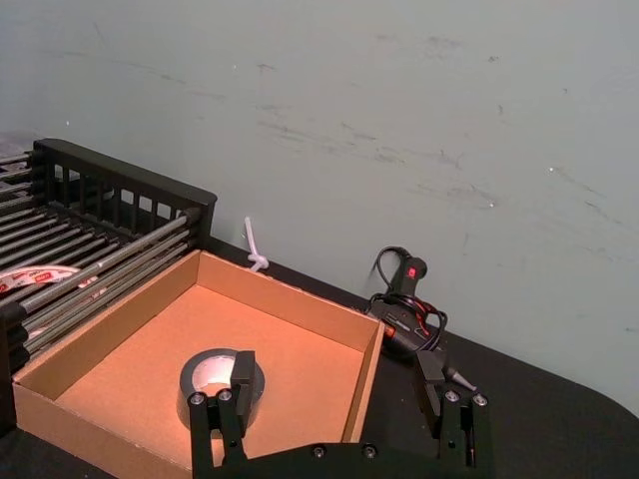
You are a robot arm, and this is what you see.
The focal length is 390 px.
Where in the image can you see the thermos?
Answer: This photo doesn't show any thermos.
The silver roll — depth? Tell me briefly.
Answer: About 0.272 metres from the camera.
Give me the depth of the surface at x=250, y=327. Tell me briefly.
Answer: Approximately 0.371 metres.
